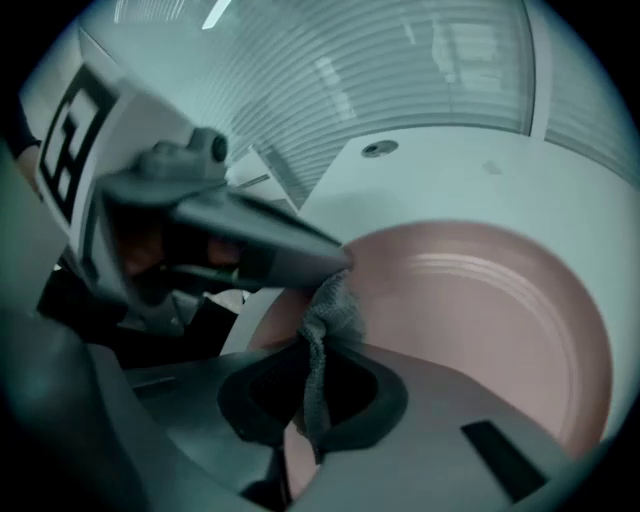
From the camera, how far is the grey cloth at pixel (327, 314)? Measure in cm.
Depth: 10.1cm.
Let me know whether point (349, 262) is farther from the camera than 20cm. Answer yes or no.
No
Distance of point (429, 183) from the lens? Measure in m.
Around 0.139m.
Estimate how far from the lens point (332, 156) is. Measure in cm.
Its depth is about 39.5cm.
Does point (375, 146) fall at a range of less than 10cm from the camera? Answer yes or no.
No
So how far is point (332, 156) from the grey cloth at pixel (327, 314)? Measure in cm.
They're about 45.3cm apart.
